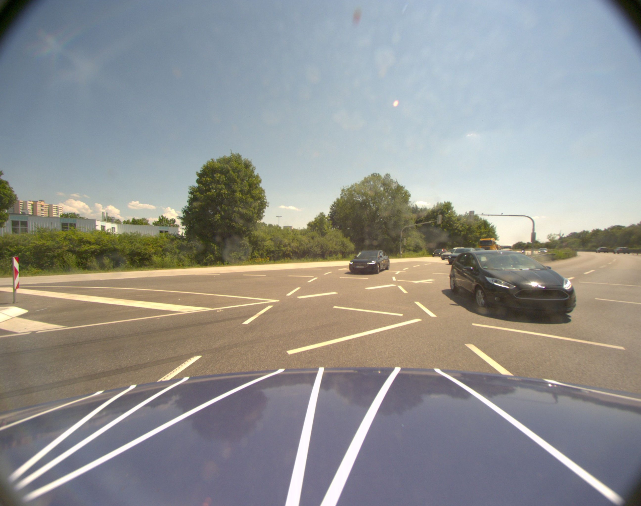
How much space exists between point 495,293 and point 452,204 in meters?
55.1

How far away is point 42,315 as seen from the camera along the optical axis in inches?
245

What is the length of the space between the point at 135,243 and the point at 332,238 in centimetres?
2375

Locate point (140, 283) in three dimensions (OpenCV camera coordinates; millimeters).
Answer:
(-9224, 1436, 11435)

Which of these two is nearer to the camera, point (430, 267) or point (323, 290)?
point (323, 290)

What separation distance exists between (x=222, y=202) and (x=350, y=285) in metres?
20.9

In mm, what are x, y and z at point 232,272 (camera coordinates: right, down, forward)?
(-6643, 1240, 16835)

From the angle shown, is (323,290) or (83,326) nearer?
(83,326)

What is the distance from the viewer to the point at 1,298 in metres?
8.33

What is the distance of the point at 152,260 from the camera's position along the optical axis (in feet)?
70.1

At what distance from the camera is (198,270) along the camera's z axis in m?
18.9

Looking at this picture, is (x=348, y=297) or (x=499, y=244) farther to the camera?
(x=499, y=244)

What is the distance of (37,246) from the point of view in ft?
60.3

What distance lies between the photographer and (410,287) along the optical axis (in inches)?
381

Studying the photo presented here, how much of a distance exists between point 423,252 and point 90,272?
159ft

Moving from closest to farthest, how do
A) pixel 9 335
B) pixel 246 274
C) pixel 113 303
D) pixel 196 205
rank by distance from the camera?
pixel 9 335 → pixel 113 303 → pixel 246 274 → pixel 196 205

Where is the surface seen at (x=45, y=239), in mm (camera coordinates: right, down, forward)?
(-24025, -1418, 19585)

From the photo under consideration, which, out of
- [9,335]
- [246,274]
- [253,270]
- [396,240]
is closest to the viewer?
[9,335]

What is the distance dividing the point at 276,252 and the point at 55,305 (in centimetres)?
2138

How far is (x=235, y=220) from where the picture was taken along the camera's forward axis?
84.2 feet

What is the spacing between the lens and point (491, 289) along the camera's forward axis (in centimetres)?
572

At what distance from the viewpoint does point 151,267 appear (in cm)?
2131

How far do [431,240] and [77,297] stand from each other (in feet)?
188
